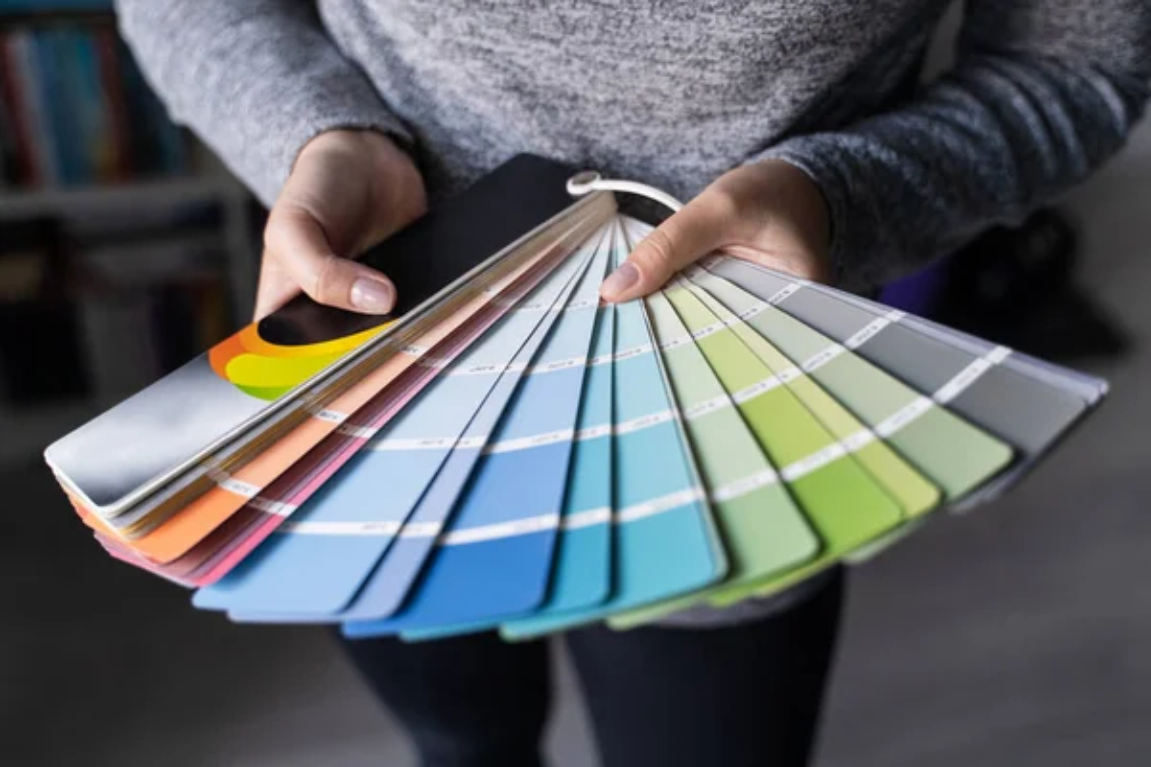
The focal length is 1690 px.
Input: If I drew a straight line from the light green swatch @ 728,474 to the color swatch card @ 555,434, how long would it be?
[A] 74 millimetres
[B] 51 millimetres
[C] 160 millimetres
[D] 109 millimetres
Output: A
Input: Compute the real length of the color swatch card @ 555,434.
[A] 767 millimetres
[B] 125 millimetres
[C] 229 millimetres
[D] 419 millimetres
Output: D
